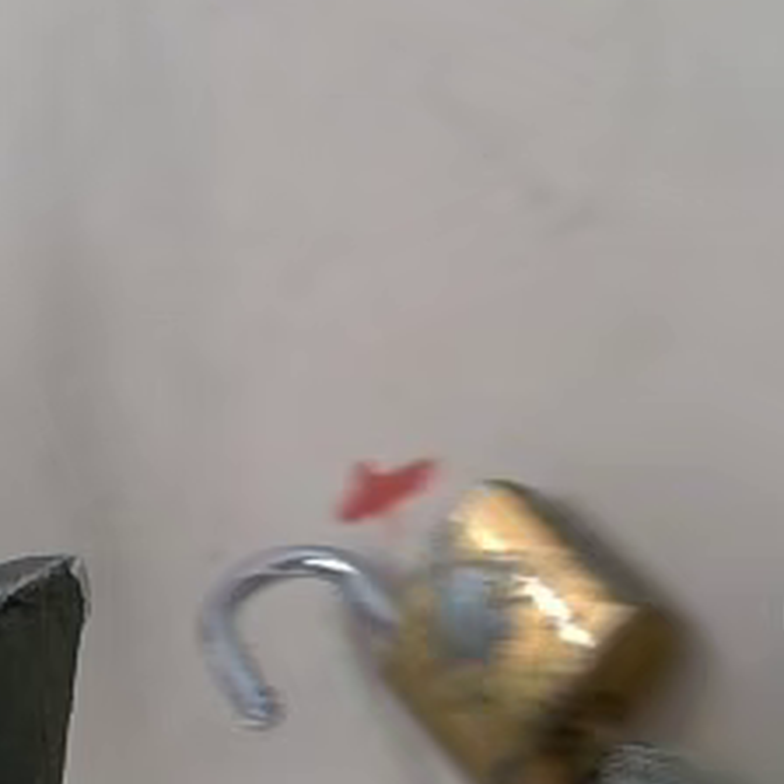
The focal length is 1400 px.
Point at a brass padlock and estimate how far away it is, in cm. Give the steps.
Pixel: (523, 649)
Edge pixels: (431, 730), (531, 491)
Size in the image = sqrt((531 - 431)^2 + (730 - 491)^2) = 259 px
Physical size ≈ 2.3 cm
Distance from the camera = focal length * physical size / size in the image = 1400 * 2.3 / 259 = 12.4 cm
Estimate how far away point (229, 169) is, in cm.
18.6
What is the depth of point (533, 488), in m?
0.130
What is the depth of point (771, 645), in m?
0.109
